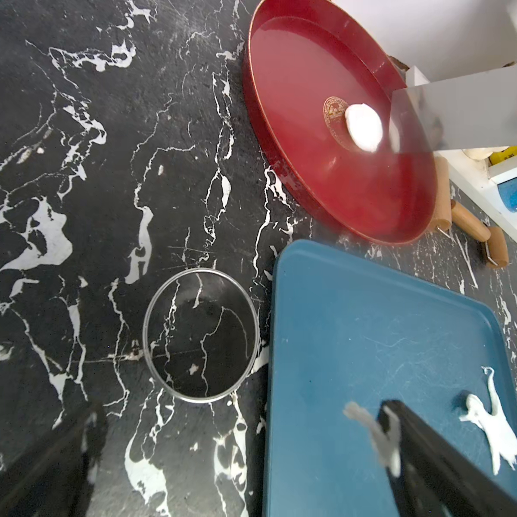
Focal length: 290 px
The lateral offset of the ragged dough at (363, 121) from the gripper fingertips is 6.0 inches to the right.
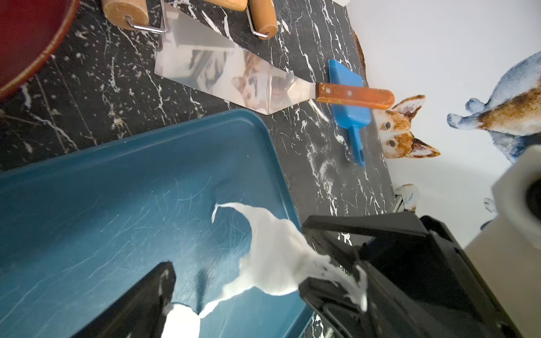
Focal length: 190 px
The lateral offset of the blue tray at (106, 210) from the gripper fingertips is 4.6 inches to the left.
